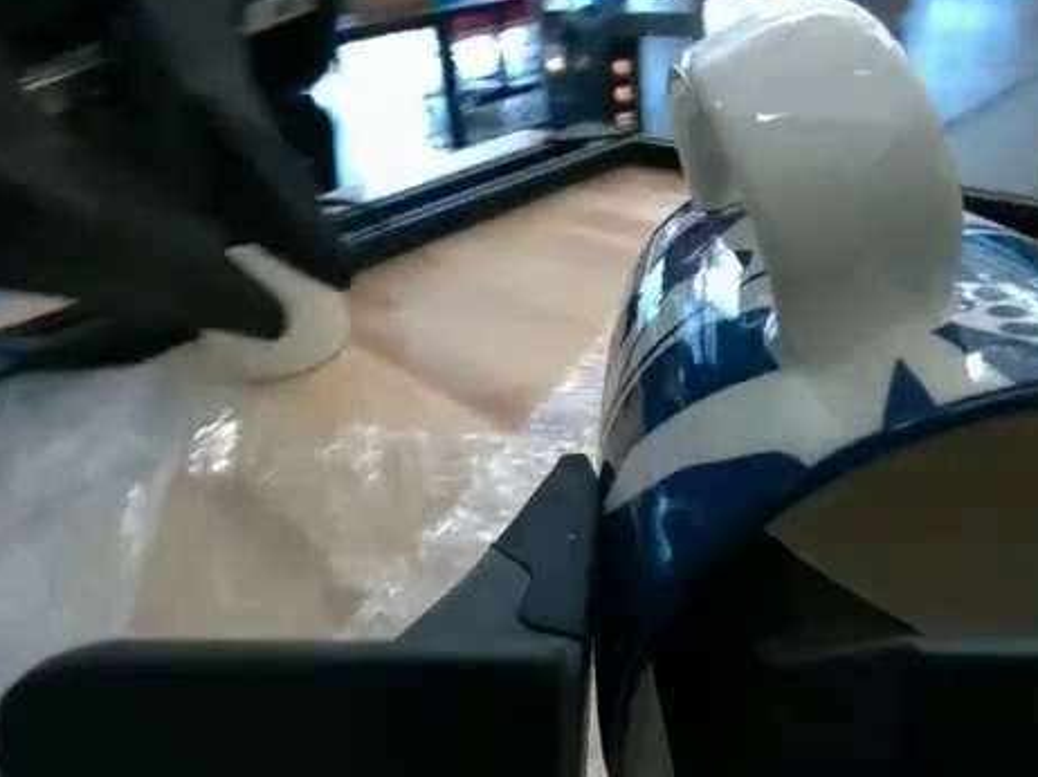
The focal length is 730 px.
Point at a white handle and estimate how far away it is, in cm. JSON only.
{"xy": [807, 126], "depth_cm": 8.3}
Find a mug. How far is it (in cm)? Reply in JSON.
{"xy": [929, 430], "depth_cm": 6.7}
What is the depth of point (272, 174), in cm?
16.3
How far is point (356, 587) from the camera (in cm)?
25.0
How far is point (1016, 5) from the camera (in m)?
2.486
